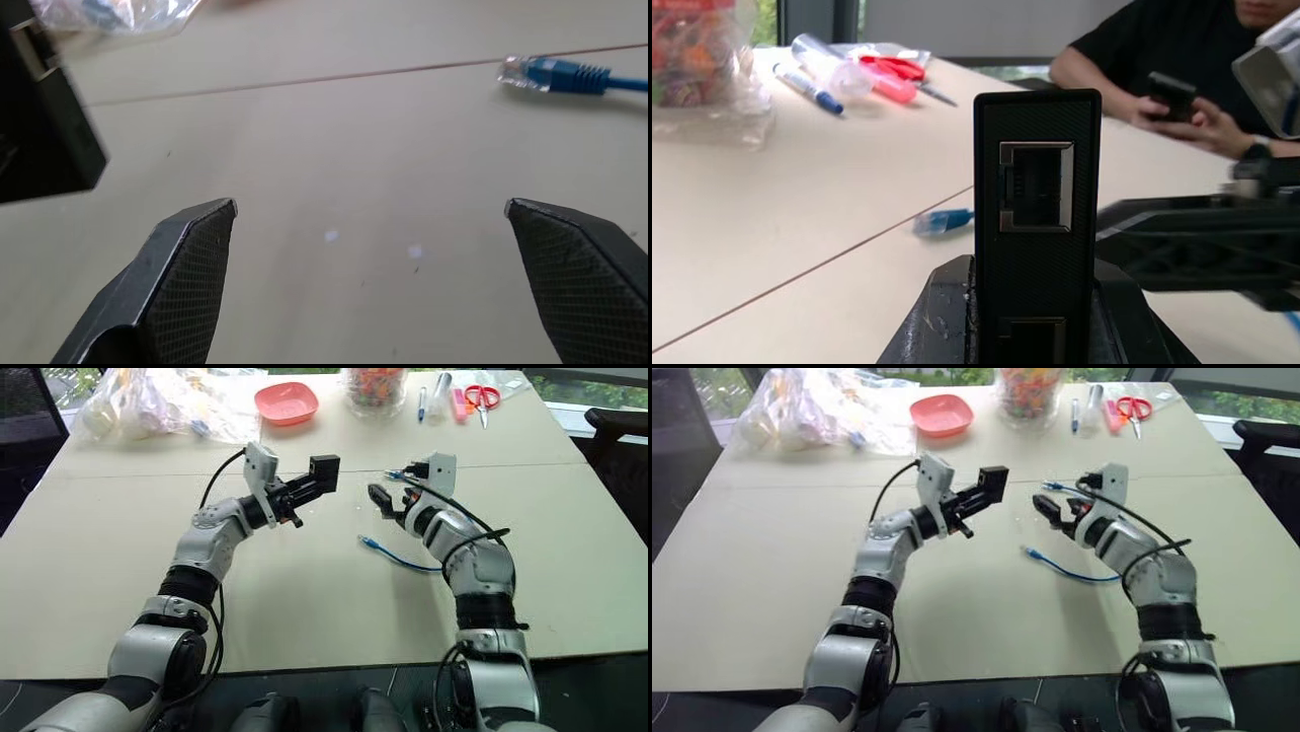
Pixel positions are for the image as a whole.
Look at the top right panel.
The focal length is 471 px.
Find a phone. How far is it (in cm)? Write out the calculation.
Pixel: (1170, 96)
Endpoints: (1149, 95), (1194, 100)
Apparent size = sqrt((1194 - 1149)^2 + (100 - 95)^2) = 45 px
True size: about 6.8 cm
Depth = focal length * true size / apparent size = 471 * 6.8 / 45 = 71.2 cm
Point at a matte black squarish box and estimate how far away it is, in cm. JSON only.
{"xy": [1036, 258], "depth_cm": 7.8}
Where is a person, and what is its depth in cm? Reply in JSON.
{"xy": [1214, 38], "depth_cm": 88.3}
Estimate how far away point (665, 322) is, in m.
0.205
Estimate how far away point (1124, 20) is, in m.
0.962
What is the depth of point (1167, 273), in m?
0.151
